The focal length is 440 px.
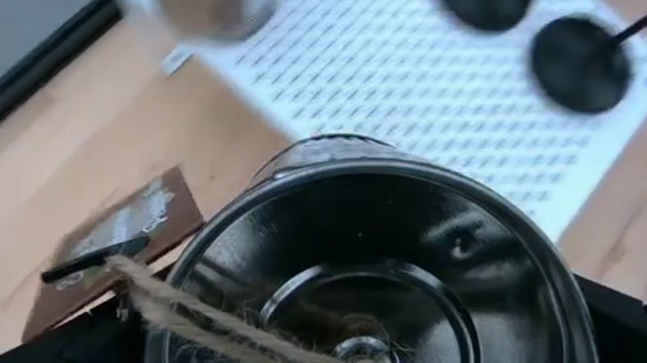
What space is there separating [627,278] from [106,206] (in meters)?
0.481

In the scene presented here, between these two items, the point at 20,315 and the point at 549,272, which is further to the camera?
the point at 20,315

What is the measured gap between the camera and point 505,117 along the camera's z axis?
0.929ft

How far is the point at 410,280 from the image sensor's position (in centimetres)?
8.0

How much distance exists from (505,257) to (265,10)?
0.720ft

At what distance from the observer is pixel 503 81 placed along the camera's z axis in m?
0.289

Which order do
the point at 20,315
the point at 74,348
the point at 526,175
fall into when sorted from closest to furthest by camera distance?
the point at 74,348 → the point at 526,175 → the point at 20,315

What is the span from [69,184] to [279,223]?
357mm

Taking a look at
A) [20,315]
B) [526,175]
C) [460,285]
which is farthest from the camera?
[20,315]

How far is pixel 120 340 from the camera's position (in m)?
0.065

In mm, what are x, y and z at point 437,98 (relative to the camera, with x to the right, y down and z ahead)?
(72, -52, 280)

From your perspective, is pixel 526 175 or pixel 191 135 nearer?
pixel 526 175

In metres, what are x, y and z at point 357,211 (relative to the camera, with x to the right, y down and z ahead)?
(0.006, 0.005, 0.077)

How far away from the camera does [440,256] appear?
8.0 cm

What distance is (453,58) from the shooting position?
0.288m

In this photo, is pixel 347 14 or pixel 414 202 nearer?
pixel 414 202

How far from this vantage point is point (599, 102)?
0.284 metres

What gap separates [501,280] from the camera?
3.18 inches

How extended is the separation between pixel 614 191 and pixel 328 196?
0.463m

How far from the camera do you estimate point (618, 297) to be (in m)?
0.080

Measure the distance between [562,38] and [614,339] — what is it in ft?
0.887

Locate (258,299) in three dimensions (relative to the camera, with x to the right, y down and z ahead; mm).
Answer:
(-12, 21, 78)
